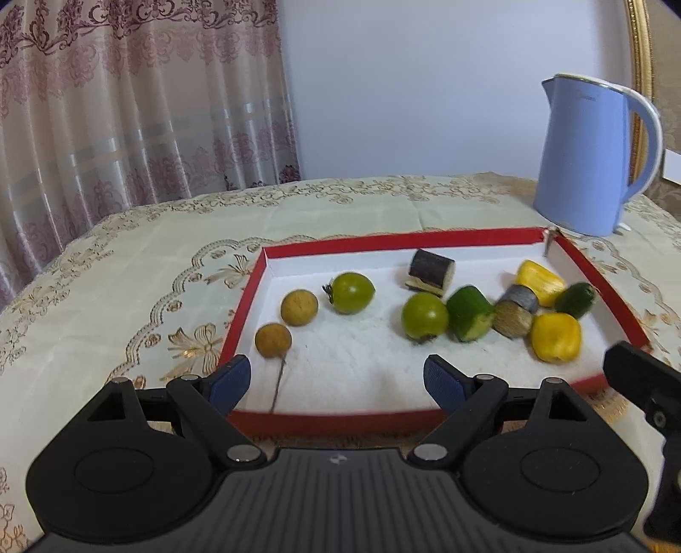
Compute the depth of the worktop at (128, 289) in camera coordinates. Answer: 335 millimetres
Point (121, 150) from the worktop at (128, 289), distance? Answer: 598 millimetres
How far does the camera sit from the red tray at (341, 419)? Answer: 156 millimetres
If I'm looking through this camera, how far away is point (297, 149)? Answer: 1264 millimetres
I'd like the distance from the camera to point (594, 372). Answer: 179 millimetres
